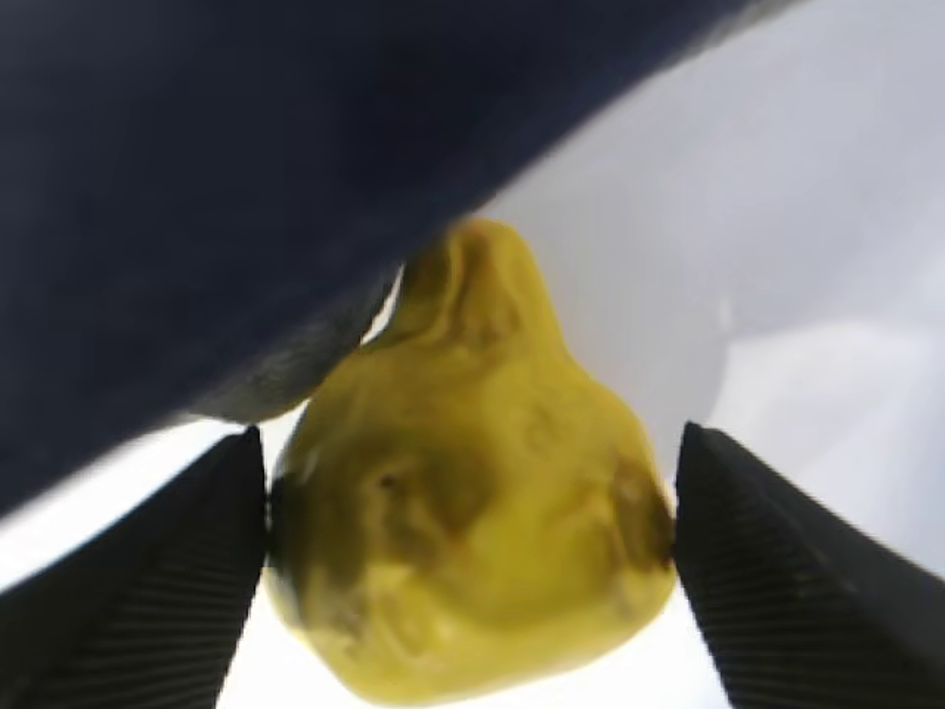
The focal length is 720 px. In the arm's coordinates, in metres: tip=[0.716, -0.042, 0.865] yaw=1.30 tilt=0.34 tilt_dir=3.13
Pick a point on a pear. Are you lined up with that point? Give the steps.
Pear: pixel (473, 562)
Where the gripper would land: (468, 479)
Error right in the image ≈ 0.002 m
Error up in the image ≈ -0.008 m
Image right, in the arm's axes = (cos(yaw), sin(yaw)) = (cos(1.30), sin(1.30)) = (0.267, 0.964)
Image up, in the arm's axes = (-sin(yaw), cos(yaw)) = (-0.964, 0.267)
Move = error right × image right + error up × image up = 0.002 × (0.267, 0.964) + (-0.008) × (-0.964, 0.267) = (0.008, 0.000) m
Goal = tip + move = (0.716, -0.042) + (0.008, 0.000) = (0.724, -0.042) m
Length of the move = √(0.008² + 0.000²) = 0.008 m
Lined up (within 0.02 m)? 0.008 < 0.02, so yes
